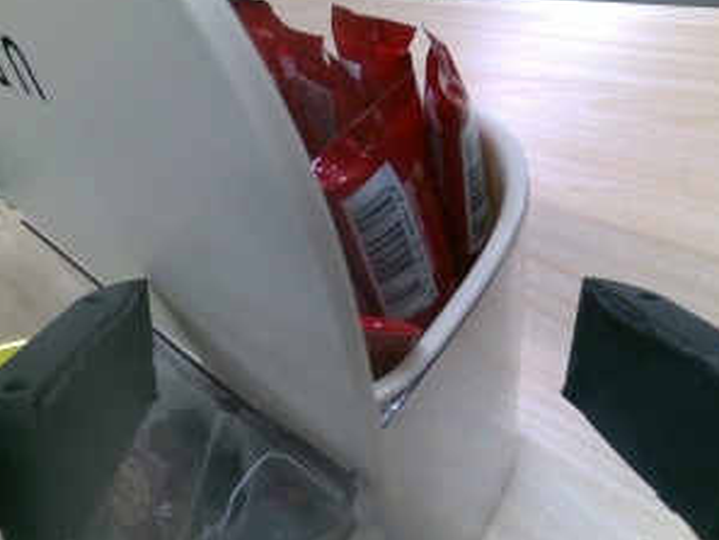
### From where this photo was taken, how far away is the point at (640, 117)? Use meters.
0.30 m or so.

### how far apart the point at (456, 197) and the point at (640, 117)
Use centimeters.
Approximately 25 cm.

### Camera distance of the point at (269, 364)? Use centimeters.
That's 8 cm.

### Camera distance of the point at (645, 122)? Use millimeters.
About 299 mm from the camera.

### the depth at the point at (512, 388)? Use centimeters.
About 15 cm.

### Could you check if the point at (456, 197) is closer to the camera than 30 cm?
Yes

